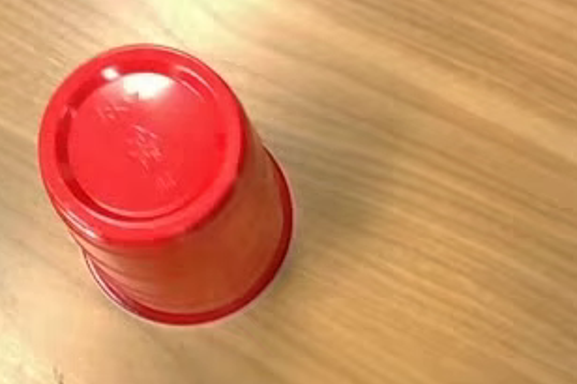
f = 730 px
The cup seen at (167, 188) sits 213 millimetres from the camera.
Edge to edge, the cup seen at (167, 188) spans 63 millimetres.
